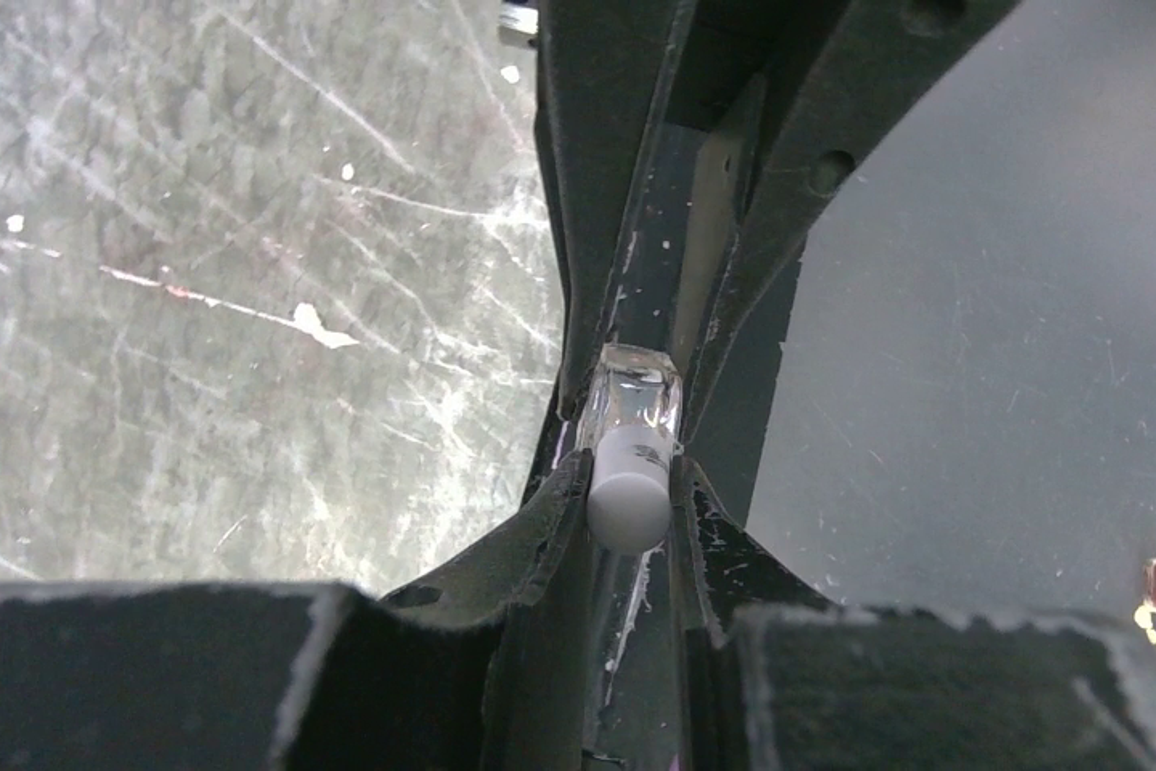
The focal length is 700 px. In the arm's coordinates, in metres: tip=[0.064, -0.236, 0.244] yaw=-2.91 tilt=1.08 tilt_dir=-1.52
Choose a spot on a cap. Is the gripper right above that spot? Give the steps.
Cap: pixel (628, 501)
Spot straight below the gripper: (517, 490)
Offset right in the picture ≈ -0.010 m (as if seen from straight overhead; perspective puts the point's pixel right of the landing spot)
Offset up in the picture ≈ -0.007 m
Picture right, in the arm's axes = (cos(yaw), sin(yaw)) = (cos(-2.91), sin(-2.91)) = (-0.973, -0.230)
Picture up, in the arm's axes = (-sin(yaw), cos(yaw)) = (0.230, -0.973)
Move = offset right × picture right + offset up × picture up = -0.010 × (-0.973, -0.230) + (-0.007) × (0.230, -0.973) = (0.008, 0.009) m
Goal = tip + move = (0.064, -0.236) + (0.008, 0.009) = (0.072, -0.227) m
Distance to move = √(0.008² + 0.009²) = 0.012 m
Lined up (within 0.02 m)? 0.012 < 0.02, so yes
